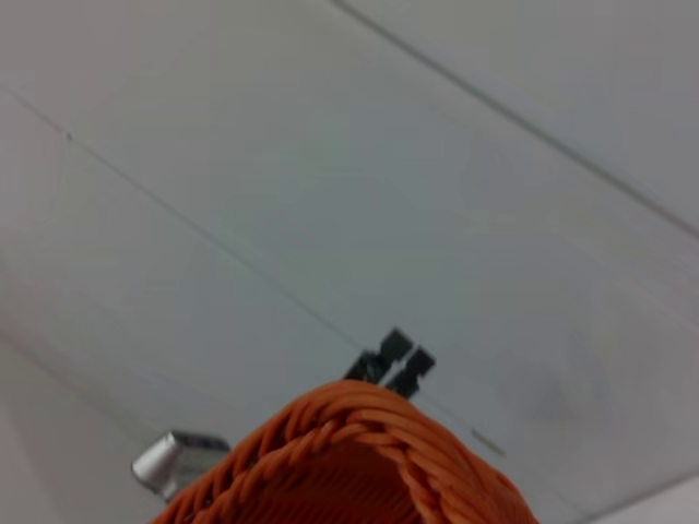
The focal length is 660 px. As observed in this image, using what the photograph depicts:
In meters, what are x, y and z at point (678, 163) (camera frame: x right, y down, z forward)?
(0.215, -0.067, 0.446)

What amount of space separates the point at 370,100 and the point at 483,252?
15.7 centimetres

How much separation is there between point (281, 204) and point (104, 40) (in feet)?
0.685

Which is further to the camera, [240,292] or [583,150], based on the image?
[240,292]

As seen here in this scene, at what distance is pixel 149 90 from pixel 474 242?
12.73 inches

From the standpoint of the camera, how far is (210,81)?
1.874 ft

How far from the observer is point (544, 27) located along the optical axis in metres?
0.436

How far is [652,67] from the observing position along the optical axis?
1.377 feet

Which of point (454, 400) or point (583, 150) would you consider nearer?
point (583, 150)

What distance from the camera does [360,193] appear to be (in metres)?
0.575

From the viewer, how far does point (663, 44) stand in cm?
41.0

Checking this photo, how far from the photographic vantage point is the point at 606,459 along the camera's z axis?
64.9 cm

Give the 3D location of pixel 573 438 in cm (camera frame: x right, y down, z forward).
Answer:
(21.2, 17.1, 65.3)

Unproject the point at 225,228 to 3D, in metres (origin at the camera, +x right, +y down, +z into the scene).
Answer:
(-0.133, -0.035, 0.667)

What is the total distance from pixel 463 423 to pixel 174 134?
0.413 metres

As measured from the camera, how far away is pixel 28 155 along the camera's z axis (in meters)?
0.712

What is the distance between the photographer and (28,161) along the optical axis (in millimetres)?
717

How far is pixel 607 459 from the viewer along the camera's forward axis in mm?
648

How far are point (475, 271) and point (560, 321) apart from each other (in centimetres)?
8.4

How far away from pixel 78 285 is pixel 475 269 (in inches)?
19.96

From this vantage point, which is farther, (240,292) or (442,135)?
(240,292)
